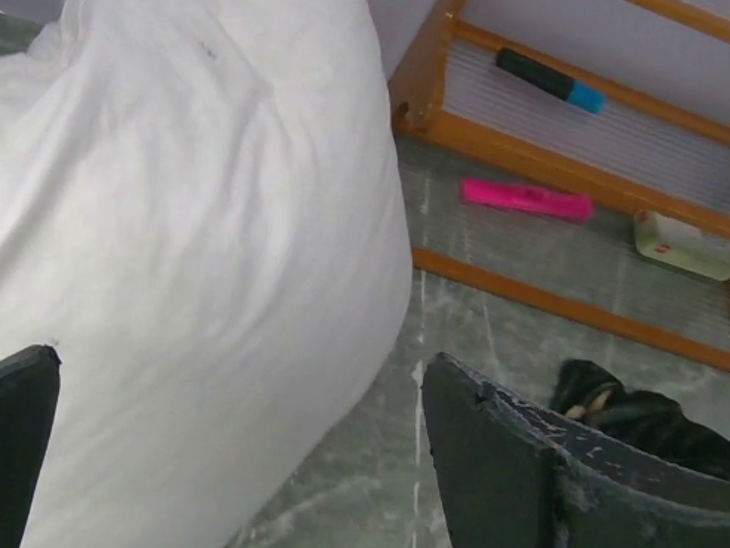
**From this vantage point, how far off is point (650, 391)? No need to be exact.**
Somewhere near 26 inches.

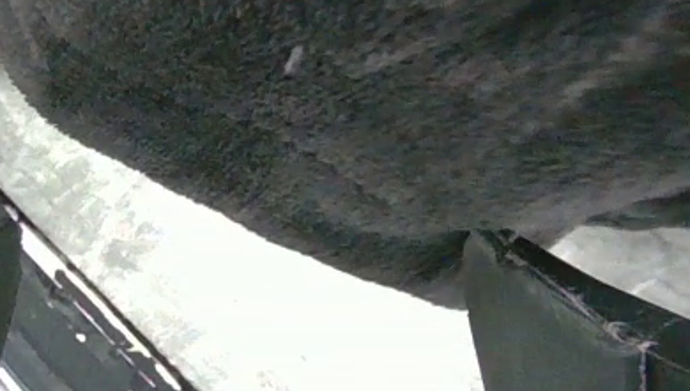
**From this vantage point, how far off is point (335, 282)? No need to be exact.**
Somewhere near 12 inches.

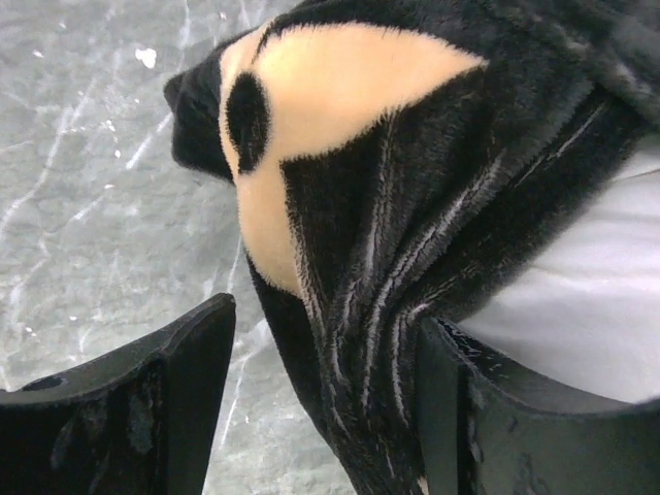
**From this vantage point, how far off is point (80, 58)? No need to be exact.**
Somewhere near 11 inches.

